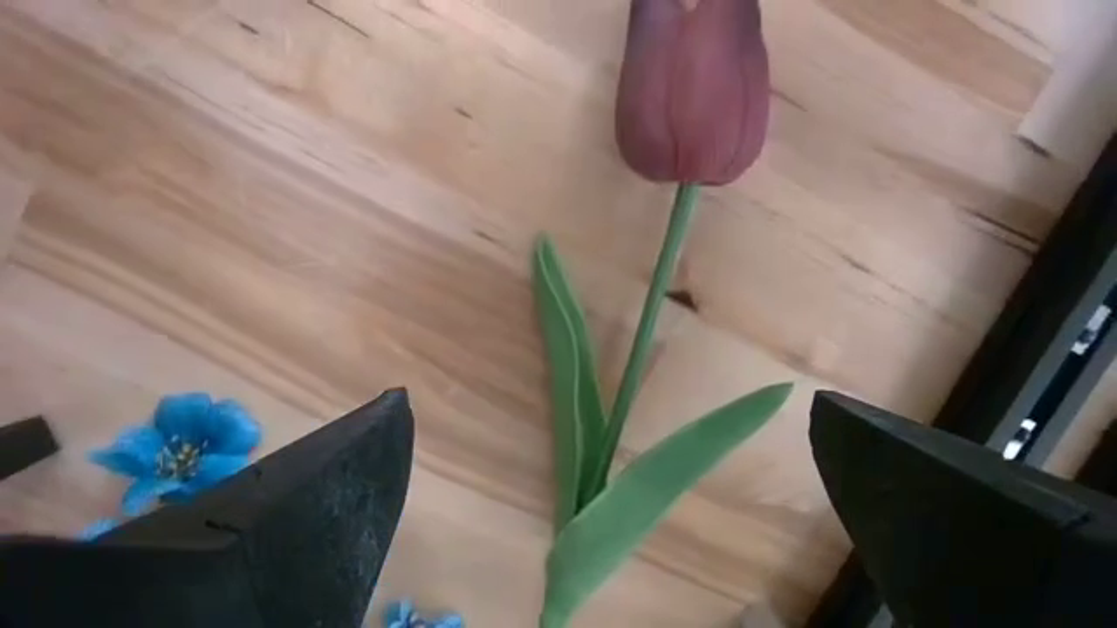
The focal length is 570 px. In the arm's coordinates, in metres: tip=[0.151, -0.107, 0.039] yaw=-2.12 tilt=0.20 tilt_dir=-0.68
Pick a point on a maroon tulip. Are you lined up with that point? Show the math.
Maroon tulip: pixel (692, 88)
Going straight down, the gripper lands at: (601, 348)
Error right in the picture ≈ 0.017 m
Error up in the picture ≈ 0.066 m
Picture right, in the arm's axes = (cos(yaw), sin(yaw)) = (cos(-2.12), sin(-2.12)) = (-0.522, -0.853)
Picture up, in the arm's axes = (-sin(yaw), cos(yaw)) = (0.853, -0.522)
Move = error right × picture right + error up × picture up = 0.017 × (-0.522, -0.853) + 0.066 × (0.853, -0.522) = (0.047, -0.049) m
Goal = tip + move = (0.151, -0.107) + (0.047, -0.049) = (0.198, -0.156) m
Distance to move = √(0.047² + (-0.049)²) = 0.068 m
Lined up (within 0.02 m)? 0.068 ≥ 0.02, so no
